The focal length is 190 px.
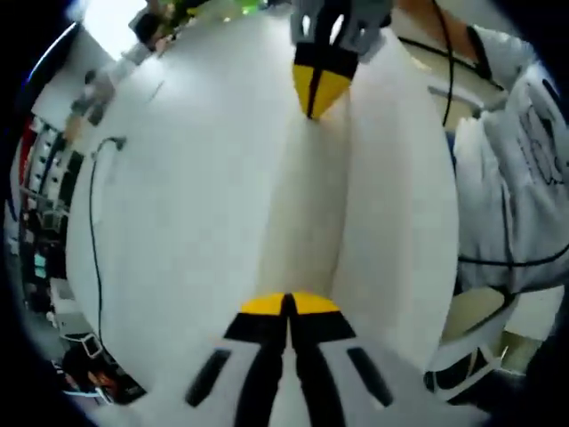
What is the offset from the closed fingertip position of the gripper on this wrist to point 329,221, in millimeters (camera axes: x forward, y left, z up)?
(14, -32, 43)

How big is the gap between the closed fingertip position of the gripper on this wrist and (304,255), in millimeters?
24

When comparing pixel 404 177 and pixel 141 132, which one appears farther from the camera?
pixel 141 132

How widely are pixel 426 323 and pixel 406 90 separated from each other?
0.279 m

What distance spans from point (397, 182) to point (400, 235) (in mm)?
50

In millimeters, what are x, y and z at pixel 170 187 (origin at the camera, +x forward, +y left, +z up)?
(209, 159, 33)

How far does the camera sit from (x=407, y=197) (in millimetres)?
149

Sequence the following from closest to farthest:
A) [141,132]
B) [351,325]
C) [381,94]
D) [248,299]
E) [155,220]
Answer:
[351,325] → [248,299] → [381,94] → [155,220] → [141,132]

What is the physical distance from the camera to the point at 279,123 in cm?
19.5

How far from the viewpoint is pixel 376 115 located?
0.570 ft

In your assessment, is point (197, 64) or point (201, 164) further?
point (197, 64)

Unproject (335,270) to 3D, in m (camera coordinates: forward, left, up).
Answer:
(0.146, -0.038, -0.049)

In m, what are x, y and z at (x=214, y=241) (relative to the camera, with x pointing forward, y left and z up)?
(0.178, 0.077, -0.030)

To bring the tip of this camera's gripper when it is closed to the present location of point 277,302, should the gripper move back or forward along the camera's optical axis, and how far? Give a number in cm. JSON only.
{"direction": "back", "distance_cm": 3.1}

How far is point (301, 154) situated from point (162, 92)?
0.419 m

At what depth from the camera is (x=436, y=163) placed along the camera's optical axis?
149 mm

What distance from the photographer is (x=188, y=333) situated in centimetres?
16.1

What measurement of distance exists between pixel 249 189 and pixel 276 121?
0.086 metres

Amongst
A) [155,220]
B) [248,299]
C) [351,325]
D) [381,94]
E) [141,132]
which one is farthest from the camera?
[141,132]

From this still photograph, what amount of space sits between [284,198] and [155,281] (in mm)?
204

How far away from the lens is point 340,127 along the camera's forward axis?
160mm

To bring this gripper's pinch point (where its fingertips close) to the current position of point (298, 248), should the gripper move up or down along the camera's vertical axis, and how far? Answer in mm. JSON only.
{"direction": "up", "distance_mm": 24}

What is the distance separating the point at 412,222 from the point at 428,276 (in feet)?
0.176

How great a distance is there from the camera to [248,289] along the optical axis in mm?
161

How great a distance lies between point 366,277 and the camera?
14.3 cm

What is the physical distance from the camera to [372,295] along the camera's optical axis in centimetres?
13.8

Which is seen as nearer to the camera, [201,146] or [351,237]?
[351,237]
